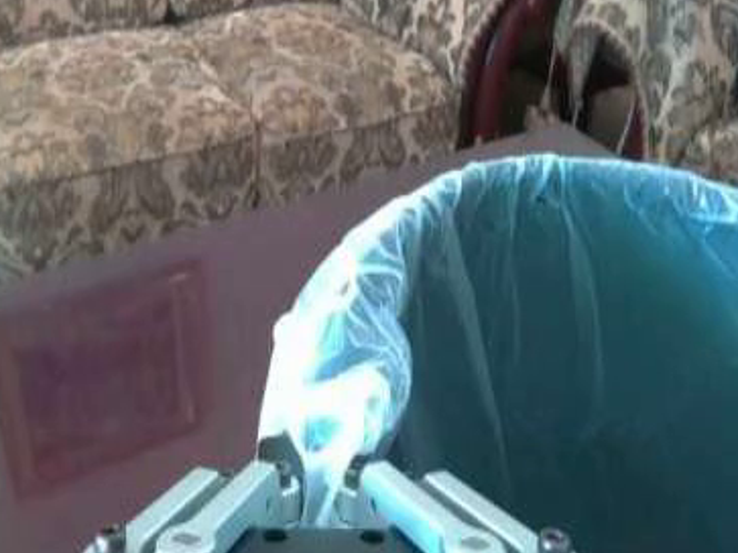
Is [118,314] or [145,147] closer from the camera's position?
[118,314]

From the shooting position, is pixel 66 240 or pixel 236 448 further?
pixel 66 240

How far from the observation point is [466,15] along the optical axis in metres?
1.602

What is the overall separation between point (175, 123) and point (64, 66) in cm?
37.2

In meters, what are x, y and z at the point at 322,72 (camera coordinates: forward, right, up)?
(1.535, -0.113, 0.359)

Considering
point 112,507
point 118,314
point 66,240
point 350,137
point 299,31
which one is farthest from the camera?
point 299,31

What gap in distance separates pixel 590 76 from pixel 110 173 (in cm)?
117.5

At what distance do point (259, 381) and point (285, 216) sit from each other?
30.6cm

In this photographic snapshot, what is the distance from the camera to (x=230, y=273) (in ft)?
2.976

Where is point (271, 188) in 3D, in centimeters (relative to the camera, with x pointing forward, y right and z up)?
(140.8, -21.3, 14.3)

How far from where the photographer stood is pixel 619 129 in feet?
5.705

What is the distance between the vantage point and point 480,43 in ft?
5.274

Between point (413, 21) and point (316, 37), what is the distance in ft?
0.839

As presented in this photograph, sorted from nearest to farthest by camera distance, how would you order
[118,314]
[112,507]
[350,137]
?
1. [112,507]
2. [118,314]
3. [350,137]

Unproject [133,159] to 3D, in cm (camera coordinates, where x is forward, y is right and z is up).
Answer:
(122.7, -45.8, 17.0)

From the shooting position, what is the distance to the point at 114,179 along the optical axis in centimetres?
121.6

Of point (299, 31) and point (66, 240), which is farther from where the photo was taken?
point (299, 31)

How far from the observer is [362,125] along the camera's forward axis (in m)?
1.476

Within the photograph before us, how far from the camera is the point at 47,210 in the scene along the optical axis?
1172mm

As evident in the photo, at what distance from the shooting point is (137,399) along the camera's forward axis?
72.9 cm

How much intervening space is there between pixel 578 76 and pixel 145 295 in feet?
4.108

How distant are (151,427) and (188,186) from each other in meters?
0.663

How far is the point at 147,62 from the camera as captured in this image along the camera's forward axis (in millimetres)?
1489
